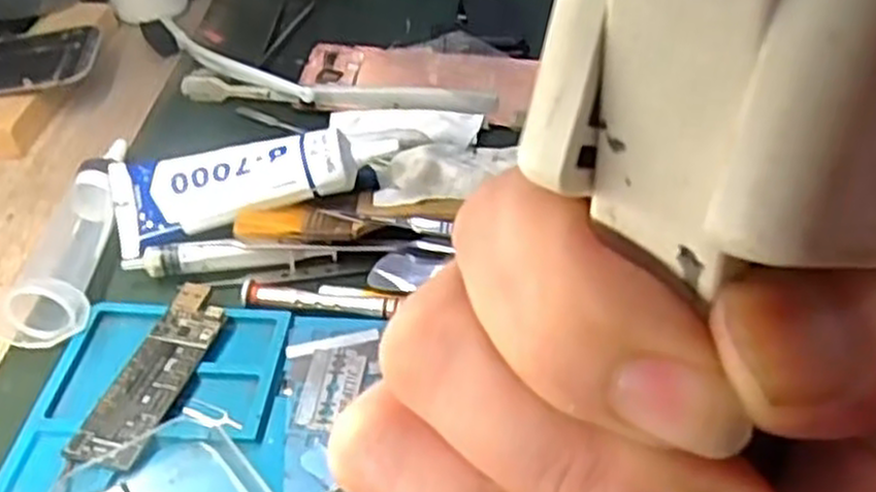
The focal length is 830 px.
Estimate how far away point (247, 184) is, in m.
0.382
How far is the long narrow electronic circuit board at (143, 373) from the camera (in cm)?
32.9
